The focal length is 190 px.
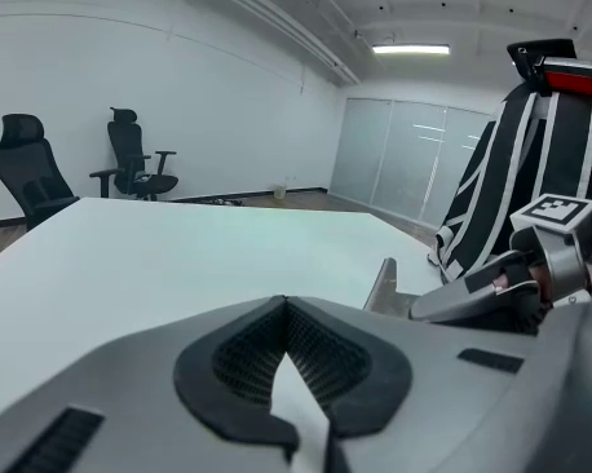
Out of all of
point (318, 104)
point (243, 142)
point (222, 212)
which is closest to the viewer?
point (222, 212)

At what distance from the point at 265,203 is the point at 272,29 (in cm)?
283.5

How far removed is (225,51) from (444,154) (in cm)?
401.6

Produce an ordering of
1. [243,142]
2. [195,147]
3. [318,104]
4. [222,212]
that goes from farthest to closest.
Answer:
1. [318,104]
2. [243,142]
3. [195,147]
4. [222,212]

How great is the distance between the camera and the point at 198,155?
7.204 feet

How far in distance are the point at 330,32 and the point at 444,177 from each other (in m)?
3.538

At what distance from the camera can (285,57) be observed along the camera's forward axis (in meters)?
2.392

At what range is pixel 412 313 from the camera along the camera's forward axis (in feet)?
0.505

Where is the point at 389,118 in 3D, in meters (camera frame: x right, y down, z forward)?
(1.998, -2.385, 3.397)

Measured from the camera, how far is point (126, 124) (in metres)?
1.315

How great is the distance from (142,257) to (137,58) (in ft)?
7.950

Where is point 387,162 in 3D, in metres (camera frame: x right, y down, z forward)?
(1.932, -1.502, 3.704)

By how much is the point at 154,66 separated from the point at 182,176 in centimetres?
135.4

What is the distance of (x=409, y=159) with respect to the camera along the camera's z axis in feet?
11.227

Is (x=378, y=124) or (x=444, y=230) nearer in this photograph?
(x=444, y=230)

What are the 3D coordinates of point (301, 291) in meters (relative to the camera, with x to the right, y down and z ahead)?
(0.009, 0.078, 0.277)

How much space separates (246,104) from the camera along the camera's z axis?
2.339 m

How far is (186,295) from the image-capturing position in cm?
21.9

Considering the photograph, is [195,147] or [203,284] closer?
[203,284]

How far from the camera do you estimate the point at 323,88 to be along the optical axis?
335.3cm

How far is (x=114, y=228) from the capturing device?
279 millimetres

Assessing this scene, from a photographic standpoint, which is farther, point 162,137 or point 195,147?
point 195,147

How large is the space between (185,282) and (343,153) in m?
4.678
